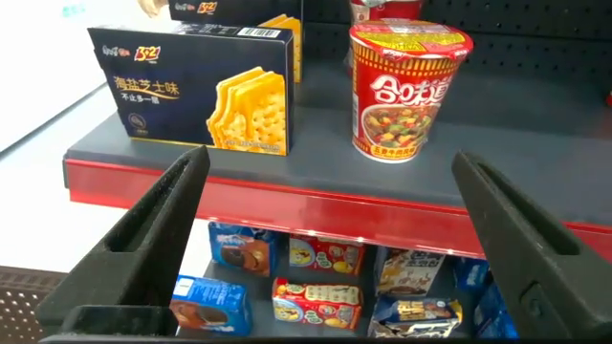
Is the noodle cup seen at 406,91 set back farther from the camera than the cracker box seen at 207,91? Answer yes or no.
No.
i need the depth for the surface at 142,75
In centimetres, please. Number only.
32.7
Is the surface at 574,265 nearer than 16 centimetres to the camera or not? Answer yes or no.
Yes.
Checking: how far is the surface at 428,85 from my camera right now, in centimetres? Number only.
27.3
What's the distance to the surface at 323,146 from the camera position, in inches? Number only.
13.9
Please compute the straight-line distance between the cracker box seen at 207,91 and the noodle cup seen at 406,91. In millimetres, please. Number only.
197
